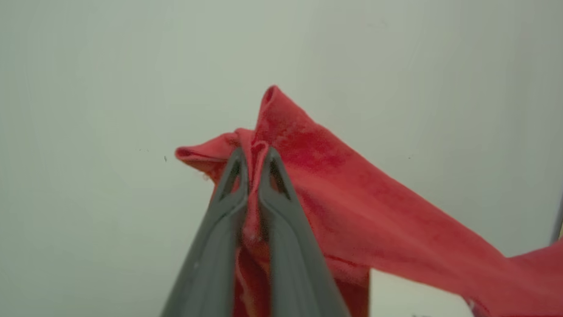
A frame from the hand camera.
**Question:** Would you say the point at [303, 66] sits under 1000 millimetres away from the camera? Yes or no?
**Answer:** yes

**Question:** how far away is the point at [303, 66] from the point at [93, 171]
Roughly is fine. Don't use digits.
**Answer:** four hundred nineteen millimetres

**Question:** Is it the point at [172, 176] or the point at [72, 151] that's farther from the camera?
**Answer:** the point at [172, 176]

**Question:** What's the distance to the point at [93, 171] from the camera position? Roughly is fine. Don't use digits.
**Answer:** four hundred twenty-eight millimetres

**Question:** What's the distance from my viewpoint to the point at [338, 50]? Roughly is fine. Don't use digits.
**Answer:** six hundred twelve millimetres

**Question:** Taking depth into account, what's the distance between the point at [194, 123] and the point at [338, 50]? Roughly is fine. Don't use digits.
**Answer:** three hundred thirty-seven millimetres

